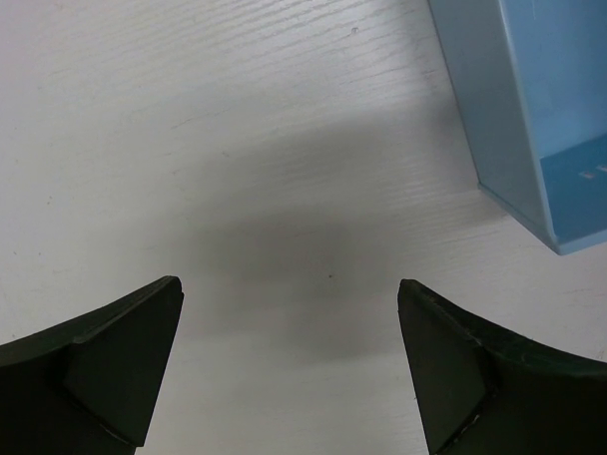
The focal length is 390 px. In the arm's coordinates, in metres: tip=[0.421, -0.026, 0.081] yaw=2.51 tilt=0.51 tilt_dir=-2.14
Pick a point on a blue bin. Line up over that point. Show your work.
Blue bin: at (549, 111)
Going straight down, the gripper lands at: (297, 228)
Error right in the picture ≈ 0.119 m
Error up in the picture ≈ 0.061 m
Picture right, in the arm's axes = (cos(yaw), sin(yaw)) = (cos(2.51), sin(2.51)) = (-0.807, 0.590)
Picture up, in the arm's axes = (-sin(yaw), cos(yaw)) = (-0.590, -0.807)
Move = error right × picture right + error up × picture up = 0.119 × (-0.807, 0.590) + 0.061 × (-0.590, -0.807) = (-0.132, 0.021) m
Target = tip + move = (0.421, -0.026) + (-0.132, 0.021) = (0.289, -0.005) m
Length of the move = √((-0.132)² + 0.021²) = 0.134 m
Lined up before the move (within 0.02 m)? 0.134 ≥ 0.02, so no
